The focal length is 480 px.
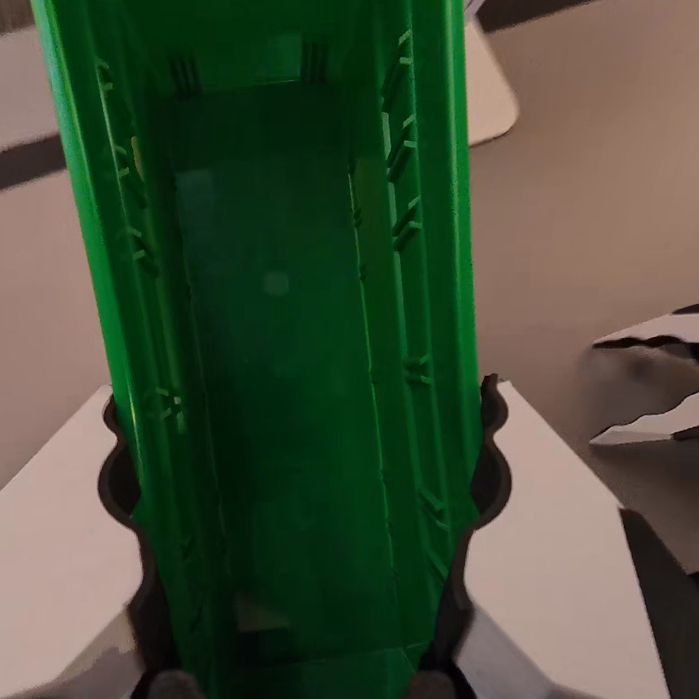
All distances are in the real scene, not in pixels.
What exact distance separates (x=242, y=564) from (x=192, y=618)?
6.6 centimetres

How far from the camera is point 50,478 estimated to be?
84mm

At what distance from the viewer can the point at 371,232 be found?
214 millimetres

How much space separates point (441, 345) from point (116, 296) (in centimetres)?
9.5

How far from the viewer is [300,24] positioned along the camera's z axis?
21.0 cm

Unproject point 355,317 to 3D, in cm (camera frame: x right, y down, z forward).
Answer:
(0.1, -1.1, 22.7)

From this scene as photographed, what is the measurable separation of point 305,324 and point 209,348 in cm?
4.5

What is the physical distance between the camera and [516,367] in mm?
472

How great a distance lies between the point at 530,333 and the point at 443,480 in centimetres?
35.8

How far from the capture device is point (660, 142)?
56.7 centimetres

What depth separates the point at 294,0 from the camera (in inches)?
7.88

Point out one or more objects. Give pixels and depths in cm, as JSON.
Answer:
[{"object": "green bin", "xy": [266, 235], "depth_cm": 22.4}, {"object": "worktop", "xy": [665, 173], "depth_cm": 55.5}]

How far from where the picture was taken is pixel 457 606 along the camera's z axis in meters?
0.07

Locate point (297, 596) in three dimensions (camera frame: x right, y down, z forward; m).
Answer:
(-0.025, 0.117, 0.208)

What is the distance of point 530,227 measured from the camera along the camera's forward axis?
1.717 feet
